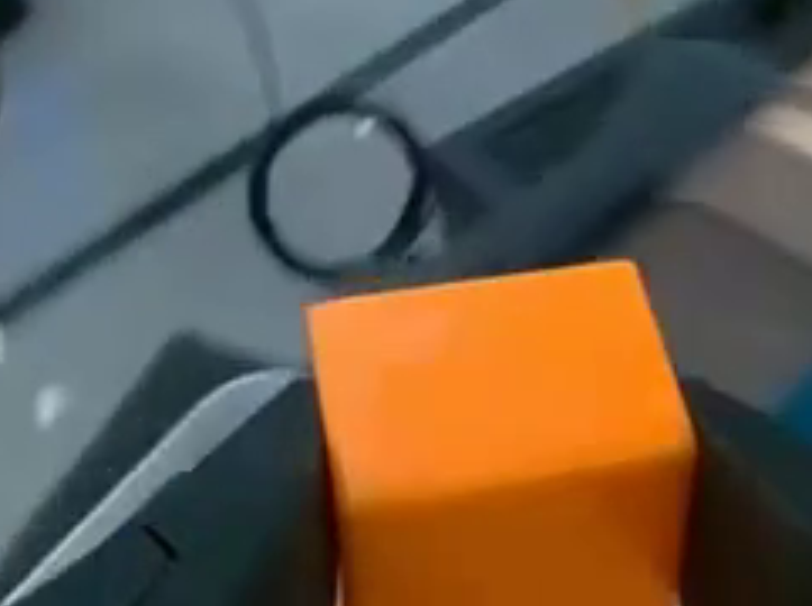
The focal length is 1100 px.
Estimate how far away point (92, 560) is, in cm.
6.9
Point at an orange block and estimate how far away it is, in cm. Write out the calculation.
Location: (503, 415)
Edges: (341, 551), (686, 510)
Size in the image = √((686 - 341)² + (551 - 510)²) = 347 px
Real size ≈ 3.0 cm
Depth = focal length · real size / size in the image = 1100 · 3.0 / 347 = 9.5 cm
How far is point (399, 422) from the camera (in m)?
0.093
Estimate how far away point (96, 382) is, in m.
1.616
